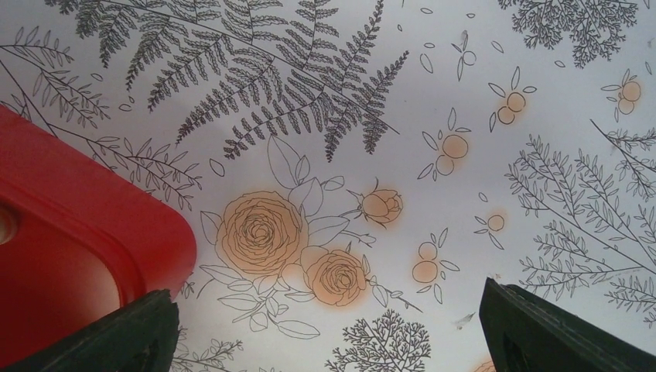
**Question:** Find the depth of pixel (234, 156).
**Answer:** Close to 14.8 cm.

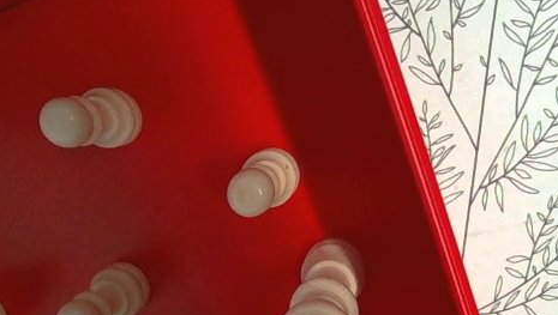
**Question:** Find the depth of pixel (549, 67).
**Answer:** Close to 13.2 cm.

